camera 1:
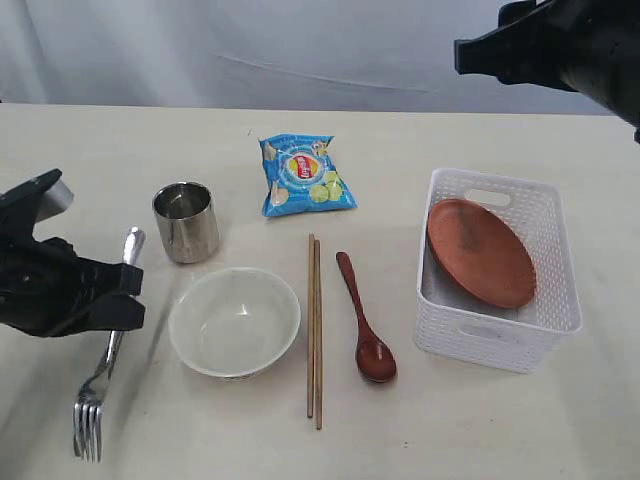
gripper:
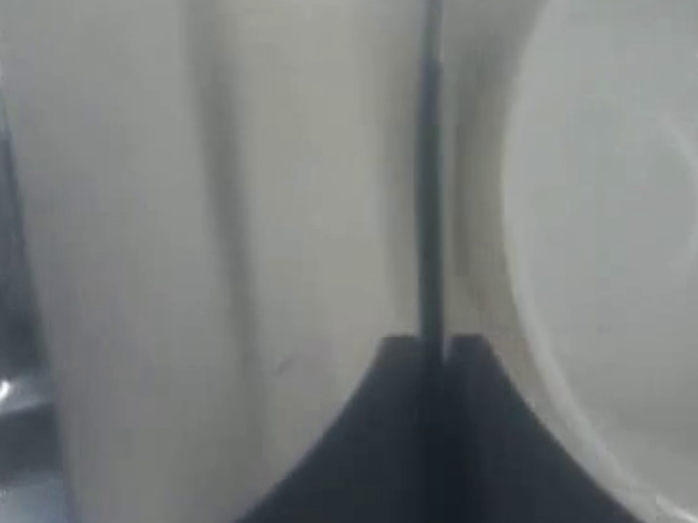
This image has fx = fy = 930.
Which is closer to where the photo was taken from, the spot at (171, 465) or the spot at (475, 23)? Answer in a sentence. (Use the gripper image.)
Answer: It looks like the spot at (171, 465) is nearer.
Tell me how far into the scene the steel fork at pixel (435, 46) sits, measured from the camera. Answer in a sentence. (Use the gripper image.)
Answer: It's roughly 21.0cm from the lens.
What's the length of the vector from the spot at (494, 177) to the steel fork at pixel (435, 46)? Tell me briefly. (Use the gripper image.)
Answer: approx 3.4cm
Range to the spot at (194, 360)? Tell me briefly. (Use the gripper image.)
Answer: 18.8cm, roughly.
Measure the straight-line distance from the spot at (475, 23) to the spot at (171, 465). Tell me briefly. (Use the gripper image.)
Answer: About 11.6cm.
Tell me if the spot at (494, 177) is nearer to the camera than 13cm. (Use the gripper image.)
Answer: No
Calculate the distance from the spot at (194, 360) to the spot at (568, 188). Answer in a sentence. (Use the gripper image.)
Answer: It comes to 9.3cm.
